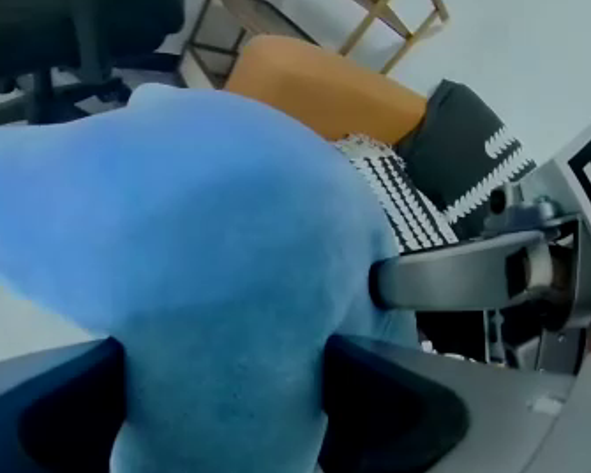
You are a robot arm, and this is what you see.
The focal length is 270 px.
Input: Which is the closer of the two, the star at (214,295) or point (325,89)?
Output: the star at (214,295)
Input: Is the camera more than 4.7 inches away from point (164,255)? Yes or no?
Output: no
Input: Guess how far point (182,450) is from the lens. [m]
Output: roughly 0.066 meters
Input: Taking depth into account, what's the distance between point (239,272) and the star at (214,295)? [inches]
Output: roughly 0.4 inches
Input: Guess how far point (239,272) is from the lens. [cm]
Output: roughly 7.2 centimeters
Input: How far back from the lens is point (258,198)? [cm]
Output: roughly 7.8 centimeters
